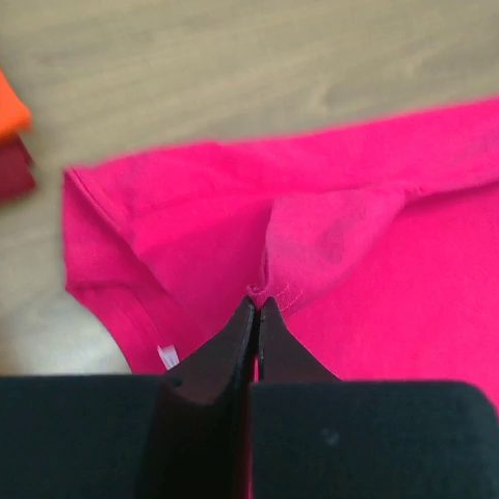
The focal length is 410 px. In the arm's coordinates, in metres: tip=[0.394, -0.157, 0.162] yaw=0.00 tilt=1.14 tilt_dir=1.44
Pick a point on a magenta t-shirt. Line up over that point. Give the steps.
Magenta t-shirt: at (424, 244)
Going straight down, the gripper lands at: (209, 330)
Gap right in the picture ≈ 0.177 m
Gap up in the picture ≈ 0.074 m
Picture right, in the arm's axes = (cos(yaw), sin(yaw)) = (cos(0.00), sin(0.00)) = (1.000, 0.000)
Picture up, in the arm's axes = (-sin(yaw), cos(yaw)) = (0.000, 1.000)
Move = gap right × picture right + gap up × picture up = 0.177 × (1.000, 0.000) + 0.074 × (0.000, 1.000) = (0.177, 0.074) m
Target = tip + move = (0.394, -0.157) + (0.177, 0.074) = (0.571, -0.083) m
Distance to move = √(0.177² + 0.074²) = 0.192 m
Lined up already (within 0.02 m)? 0.192 ≥ 0.02, so no
